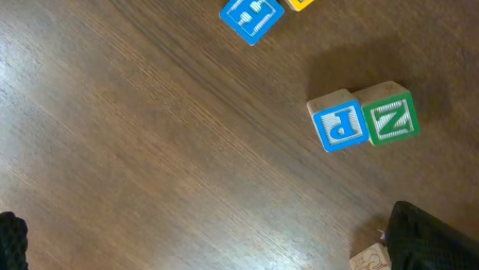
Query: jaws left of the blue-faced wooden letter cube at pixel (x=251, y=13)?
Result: yes
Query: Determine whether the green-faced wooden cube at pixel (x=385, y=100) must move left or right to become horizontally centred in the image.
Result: left
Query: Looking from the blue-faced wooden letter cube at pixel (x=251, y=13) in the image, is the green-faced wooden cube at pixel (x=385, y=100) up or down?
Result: down
